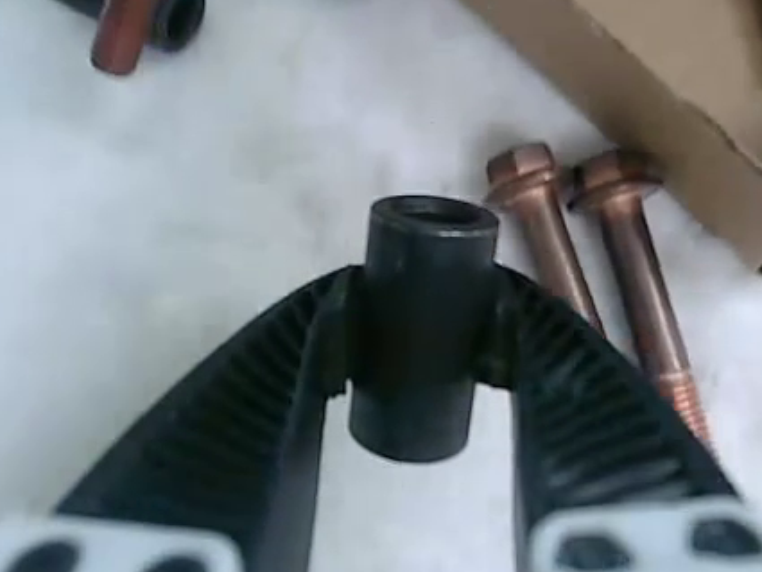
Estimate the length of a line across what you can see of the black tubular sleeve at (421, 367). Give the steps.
True span ≈ 4.1 cm
Opposite edges: (411, 461), (441, 197)
Span in pixels = sqrt((441 - 411)^2 + (461 - 197)^2) = 266 px
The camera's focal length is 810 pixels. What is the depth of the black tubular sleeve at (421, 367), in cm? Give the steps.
Depth = focal length * true span / span in pixels = 810 * 4.1 / 266 = 12.5 cm
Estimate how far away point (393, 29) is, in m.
0.20
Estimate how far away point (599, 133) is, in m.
0.19
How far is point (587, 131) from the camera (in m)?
0.19
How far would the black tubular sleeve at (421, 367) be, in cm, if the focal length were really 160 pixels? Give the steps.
Depth = focal length * true span / span in pixels = 160 * 4.1 / 266 = 2.5 cm
